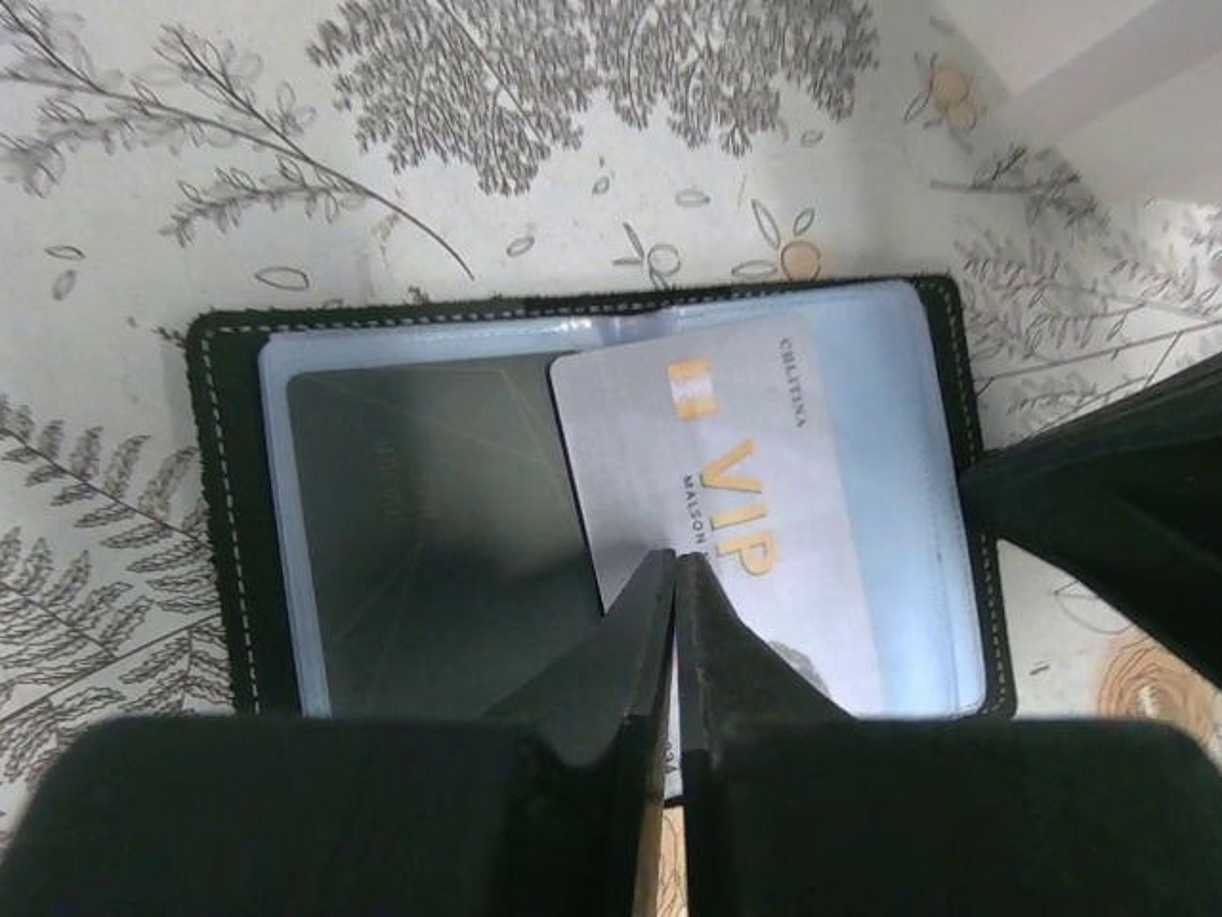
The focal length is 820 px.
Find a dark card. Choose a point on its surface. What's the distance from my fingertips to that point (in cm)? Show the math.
Where the fingertips would meet: pixel (677, 570), depth ≈ 14.9 cm
Dark card: pixel (451, 572), depth ≈ 14.6 cm
Forward = object depth - fingertip depth = 14.6 - 14.9 = -0.3 cm
Right of the fingertips ≈ -4.0 cm
Down from the fingertips ≈ 0.0 cm
Total distance = sqrt(forward^2 + right^2 + down^2) = sqrt((-0.3)^2 + (-4.0)^2 + 0.0^2) = 4.0 cm
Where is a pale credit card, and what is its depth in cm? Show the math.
Position in the image: (699, 444)
Opposite edges: (595, 559), (844, 508)
Apparent size = sqrt((844 - 595)^2 + (559 - 508)^2) = 254 px
Actual size ≈ 5.2 cm
Depth = focal length * actual size / apparent size = 820 * 5.2 / 254 = 16.8 cm
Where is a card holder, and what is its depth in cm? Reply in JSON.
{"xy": [228, 339], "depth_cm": 13.7}
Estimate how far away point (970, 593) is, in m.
0.18
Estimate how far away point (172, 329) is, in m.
0.14
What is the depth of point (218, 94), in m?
0.14
